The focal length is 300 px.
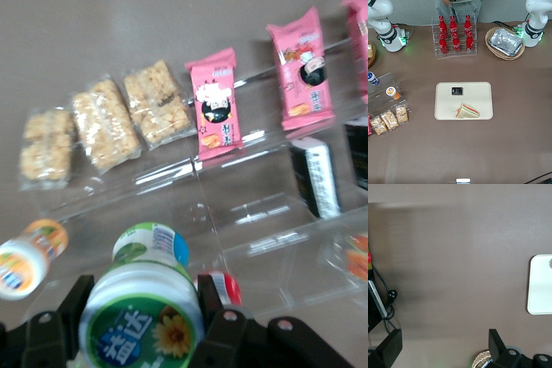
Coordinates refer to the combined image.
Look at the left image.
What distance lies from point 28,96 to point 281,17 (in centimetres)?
35.9

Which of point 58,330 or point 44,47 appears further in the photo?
point 44,47

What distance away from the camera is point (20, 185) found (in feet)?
1.419

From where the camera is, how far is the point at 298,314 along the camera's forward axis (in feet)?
1.579

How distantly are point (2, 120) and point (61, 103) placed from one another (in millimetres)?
93

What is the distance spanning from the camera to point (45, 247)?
0.996 ft

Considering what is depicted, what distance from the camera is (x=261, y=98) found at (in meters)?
0.408

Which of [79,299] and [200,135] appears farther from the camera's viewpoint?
[200,135]

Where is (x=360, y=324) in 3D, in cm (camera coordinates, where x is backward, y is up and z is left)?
(-48.7, -22.6, -28.3)

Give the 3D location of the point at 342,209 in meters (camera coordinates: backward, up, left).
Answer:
(-0.297, -0.025, -0.155)

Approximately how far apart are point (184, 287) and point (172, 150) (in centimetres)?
31.1

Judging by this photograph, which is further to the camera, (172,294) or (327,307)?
(327,307)

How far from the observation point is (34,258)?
27.9cm

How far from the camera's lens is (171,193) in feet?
1.430

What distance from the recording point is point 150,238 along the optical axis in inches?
7.21

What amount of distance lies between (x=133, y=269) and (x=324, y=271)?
1.394ft

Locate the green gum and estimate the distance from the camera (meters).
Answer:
(142, 317), 0.119 meters

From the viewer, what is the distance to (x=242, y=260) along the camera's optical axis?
46.1 centimetres
